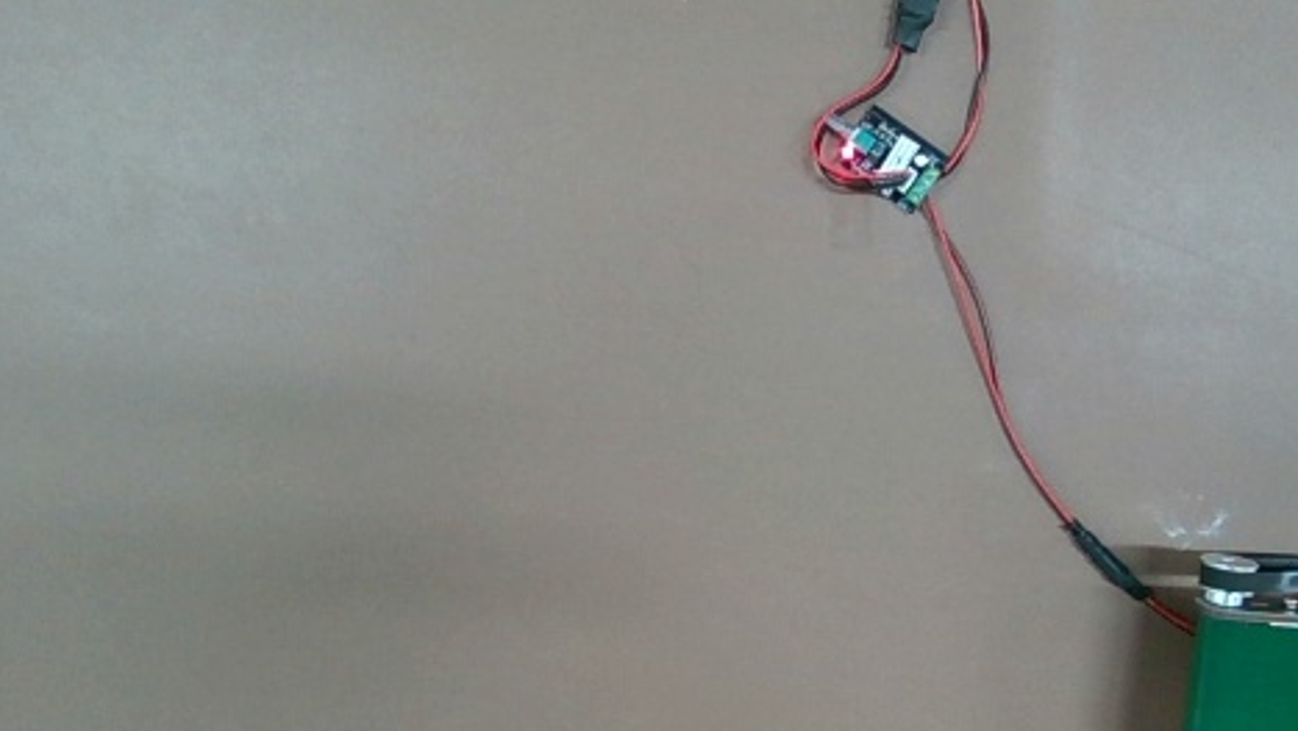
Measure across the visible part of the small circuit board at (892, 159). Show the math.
Physical size ≈ 5.0 cm
Endpoints: (853, 131), (932, 188)
Apparent size = √((932 - 853)² + (188 - 131)²) = 97 px
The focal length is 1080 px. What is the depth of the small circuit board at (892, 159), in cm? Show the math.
Distance from the camera = focal length · physical size / apparent size = 1080 · 5.0 / 97 = 55.7 cm
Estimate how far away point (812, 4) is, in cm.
54.9
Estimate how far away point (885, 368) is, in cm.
57.4
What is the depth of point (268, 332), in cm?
56.1
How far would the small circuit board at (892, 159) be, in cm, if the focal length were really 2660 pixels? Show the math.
Distance from the camera = focal length · physical size / apparent size = 2660 · 5.0 / 97 = 137.1 cm
